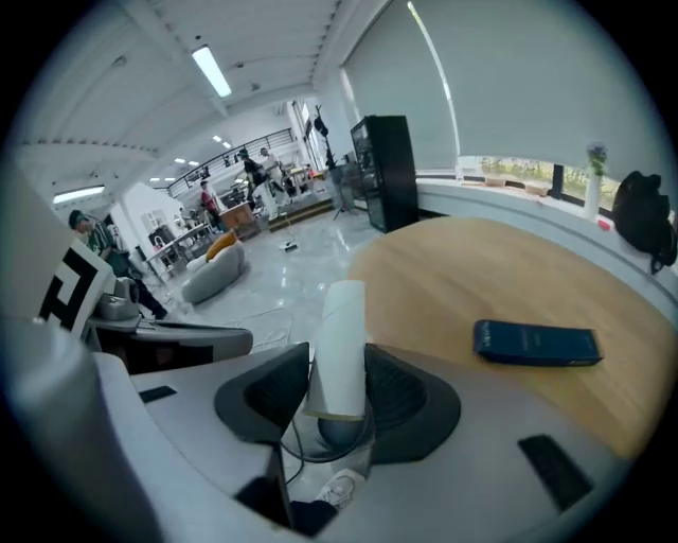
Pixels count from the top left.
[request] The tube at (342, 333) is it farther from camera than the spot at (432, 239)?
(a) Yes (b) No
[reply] b
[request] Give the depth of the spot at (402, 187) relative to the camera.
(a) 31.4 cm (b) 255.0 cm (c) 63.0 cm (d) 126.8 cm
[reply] d
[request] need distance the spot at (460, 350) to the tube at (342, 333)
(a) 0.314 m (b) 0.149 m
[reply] b
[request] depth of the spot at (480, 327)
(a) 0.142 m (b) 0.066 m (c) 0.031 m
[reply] a
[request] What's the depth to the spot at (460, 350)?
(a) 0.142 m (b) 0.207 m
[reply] a
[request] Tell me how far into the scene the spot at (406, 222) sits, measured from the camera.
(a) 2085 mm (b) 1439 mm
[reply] b
